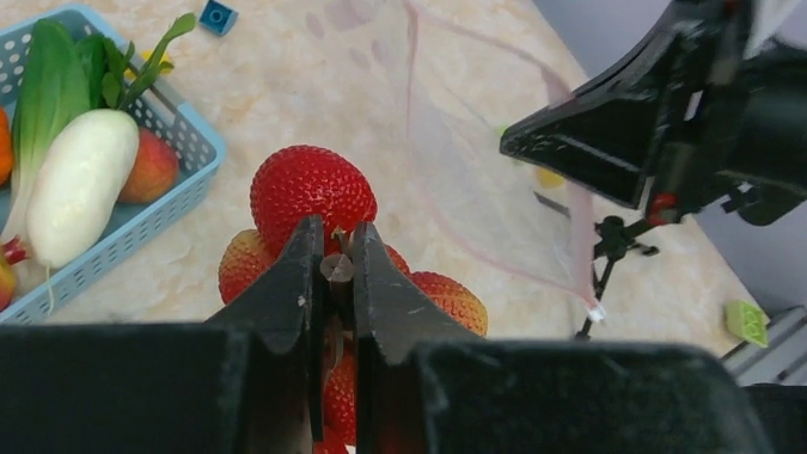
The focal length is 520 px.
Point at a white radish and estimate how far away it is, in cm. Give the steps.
Position in the image: (85, 170)
Endpoints: (42, 264), (112, 110)
Apparent size = √((112 - 42)² + (264 - 110)²) = 169 px
Actual size ≈ 12.1 cm
Depth = focal length · actual size / apparent size = 520 · 12.1 / 169 = 37.2 cm
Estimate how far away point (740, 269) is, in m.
0.714
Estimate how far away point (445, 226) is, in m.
0.564
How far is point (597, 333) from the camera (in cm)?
55.6
